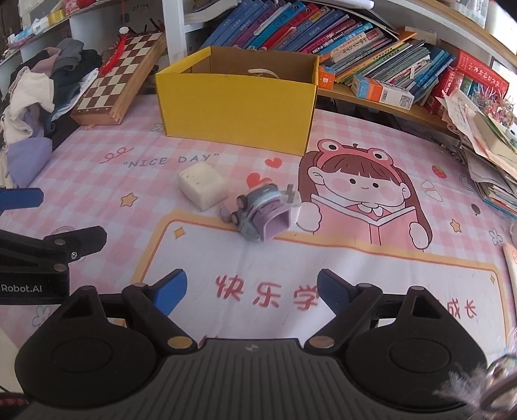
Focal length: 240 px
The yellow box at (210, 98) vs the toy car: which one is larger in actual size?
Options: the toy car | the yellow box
the yellow box
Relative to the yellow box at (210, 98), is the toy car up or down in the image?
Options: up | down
down
